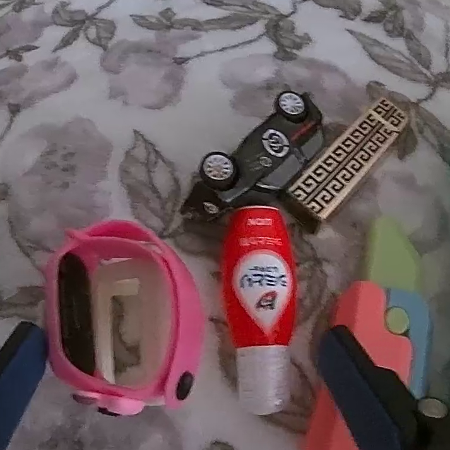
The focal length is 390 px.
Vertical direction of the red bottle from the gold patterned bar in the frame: down
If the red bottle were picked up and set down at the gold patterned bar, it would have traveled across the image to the right.
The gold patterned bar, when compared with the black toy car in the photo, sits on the right.
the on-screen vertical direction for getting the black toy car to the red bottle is down
